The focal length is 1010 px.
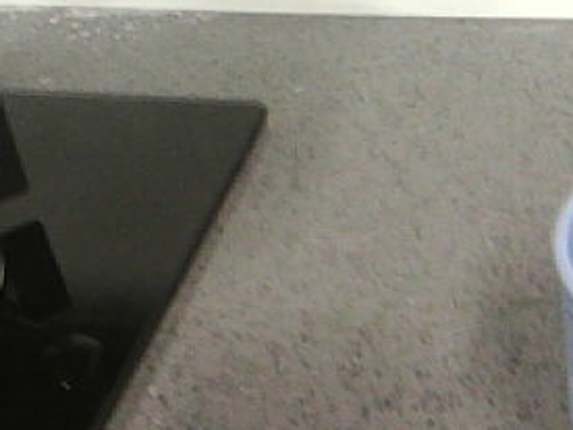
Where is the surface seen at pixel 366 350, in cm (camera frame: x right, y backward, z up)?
(2.7, -34.7, -4.6)

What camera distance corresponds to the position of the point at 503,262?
1.227ft

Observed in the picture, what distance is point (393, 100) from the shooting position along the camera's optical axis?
1.541 ft

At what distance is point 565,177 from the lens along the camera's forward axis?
16.15 inches

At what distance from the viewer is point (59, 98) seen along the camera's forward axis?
1.605ft

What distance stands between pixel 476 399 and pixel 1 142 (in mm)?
204

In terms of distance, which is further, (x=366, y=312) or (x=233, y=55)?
(x=233, y=55)

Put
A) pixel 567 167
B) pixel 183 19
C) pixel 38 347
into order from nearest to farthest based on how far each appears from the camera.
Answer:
1. pixel 38 347
2. pixel 567 167
3. pixel 183 19

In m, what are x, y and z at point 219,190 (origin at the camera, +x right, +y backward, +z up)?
(-0.027, -0.420, 0.010)

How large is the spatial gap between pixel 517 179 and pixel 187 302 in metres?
0.144

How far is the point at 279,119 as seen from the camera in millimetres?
470

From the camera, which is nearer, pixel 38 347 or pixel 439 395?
pixel 439 395

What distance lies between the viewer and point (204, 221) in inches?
15.94

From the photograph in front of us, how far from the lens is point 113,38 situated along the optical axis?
54.5cm

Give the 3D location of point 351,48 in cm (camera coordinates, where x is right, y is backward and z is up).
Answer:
(3.3, -51.0, 8.2)

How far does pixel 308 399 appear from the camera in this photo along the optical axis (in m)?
0.333

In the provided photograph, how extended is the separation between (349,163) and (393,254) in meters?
0.064

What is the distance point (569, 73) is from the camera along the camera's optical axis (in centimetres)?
46.9

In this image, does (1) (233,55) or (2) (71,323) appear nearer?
(2) (71,323)

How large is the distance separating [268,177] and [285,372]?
0.379 feet

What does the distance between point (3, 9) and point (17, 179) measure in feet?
0.674

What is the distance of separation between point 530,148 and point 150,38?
0.216 meters

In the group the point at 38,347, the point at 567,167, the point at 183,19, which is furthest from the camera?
the point at 183,19
